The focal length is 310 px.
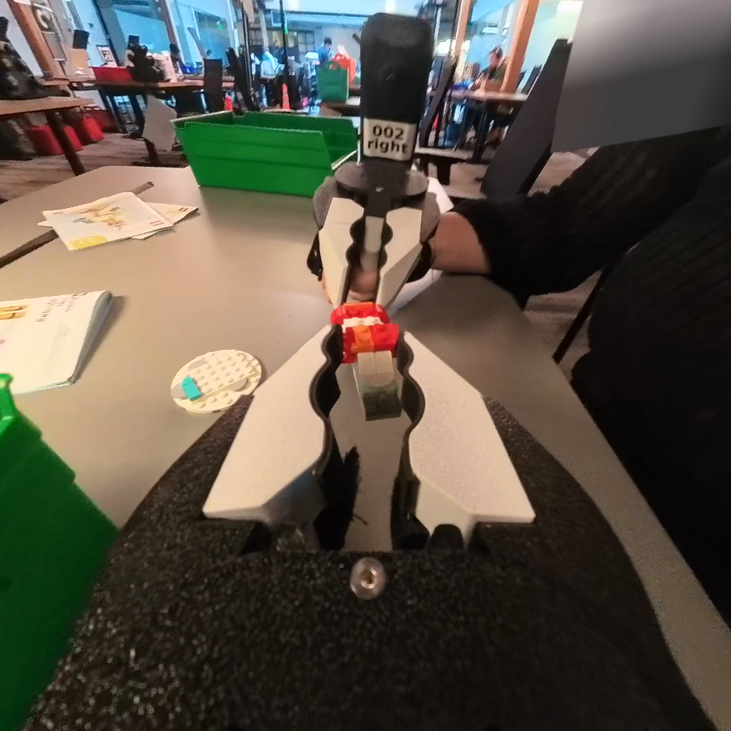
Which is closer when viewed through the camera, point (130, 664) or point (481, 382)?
point (130, 664)

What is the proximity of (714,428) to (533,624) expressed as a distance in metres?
0.189

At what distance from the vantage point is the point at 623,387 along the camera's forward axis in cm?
21.2

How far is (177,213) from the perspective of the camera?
48.6cm

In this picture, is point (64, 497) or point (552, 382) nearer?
point (64, 497)

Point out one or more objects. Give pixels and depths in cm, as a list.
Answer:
- black sleeve [554,237]: 32.9 cm
- teal tile [190,388]: 21.7 cm
- grey table [237,278]: 35.1 cm

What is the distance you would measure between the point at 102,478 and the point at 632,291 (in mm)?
368

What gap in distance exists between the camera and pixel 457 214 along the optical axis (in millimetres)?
352

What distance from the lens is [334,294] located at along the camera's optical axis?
17.8cm

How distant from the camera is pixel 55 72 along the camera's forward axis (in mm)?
4142

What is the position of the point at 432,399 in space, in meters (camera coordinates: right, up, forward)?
(0.020, -0.010, 0.093)

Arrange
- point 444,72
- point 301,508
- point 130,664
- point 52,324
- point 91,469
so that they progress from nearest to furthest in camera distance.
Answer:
point 130,664 < point 301,508 < point 91,469 < point 52,324 < point 444,72

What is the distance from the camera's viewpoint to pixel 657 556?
0.523 ft

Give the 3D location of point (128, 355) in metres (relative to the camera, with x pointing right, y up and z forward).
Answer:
(-0.196, 0.008, 0.253)

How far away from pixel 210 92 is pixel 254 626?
5.316 m

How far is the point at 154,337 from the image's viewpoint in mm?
271

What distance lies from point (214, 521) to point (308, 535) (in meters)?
0.111

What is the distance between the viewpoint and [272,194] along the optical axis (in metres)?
0.589
